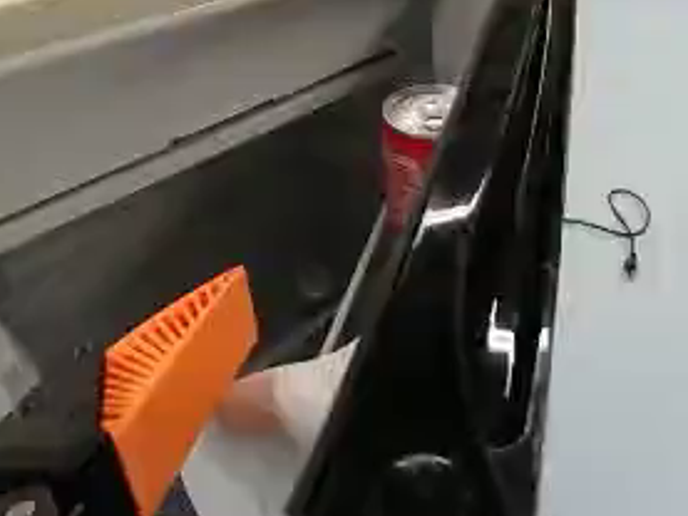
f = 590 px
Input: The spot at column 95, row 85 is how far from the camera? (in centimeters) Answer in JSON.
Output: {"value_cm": 36.9}
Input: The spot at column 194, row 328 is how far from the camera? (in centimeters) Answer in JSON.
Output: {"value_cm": 16.3}
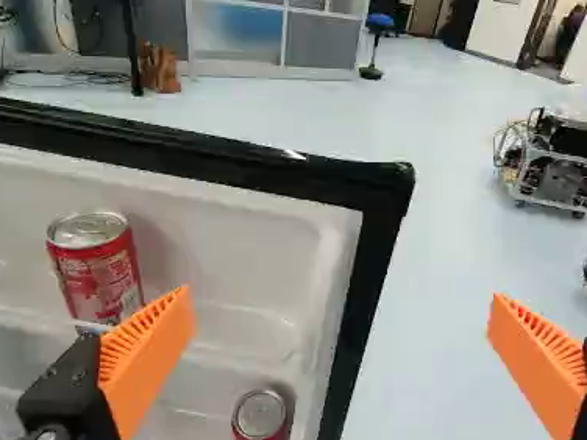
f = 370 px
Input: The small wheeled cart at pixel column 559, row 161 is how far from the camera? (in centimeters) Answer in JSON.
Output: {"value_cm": 178.4}
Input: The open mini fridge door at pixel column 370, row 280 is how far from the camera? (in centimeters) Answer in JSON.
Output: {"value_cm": 31.9}
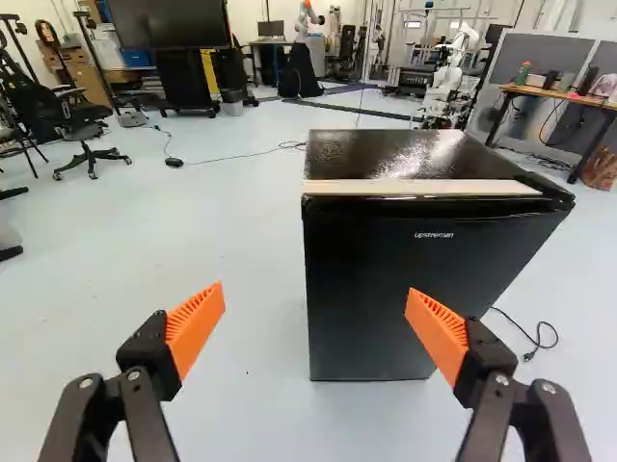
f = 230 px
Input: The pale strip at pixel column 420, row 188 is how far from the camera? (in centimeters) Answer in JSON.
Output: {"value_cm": 41.0}
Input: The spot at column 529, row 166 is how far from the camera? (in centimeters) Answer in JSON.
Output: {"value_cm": 248.4}
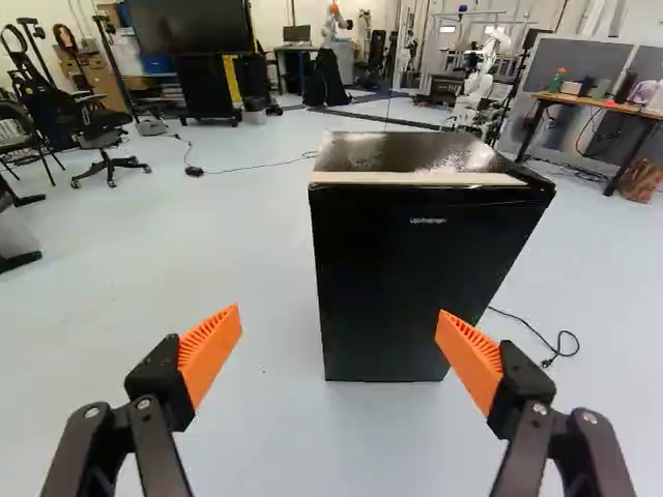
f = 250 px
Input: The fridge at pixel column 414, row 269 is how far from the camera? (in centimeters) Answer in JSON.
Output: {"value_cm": 57.3}
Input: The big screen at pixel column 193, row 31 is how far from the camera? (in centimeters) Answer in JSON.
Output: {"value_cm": 279.4}
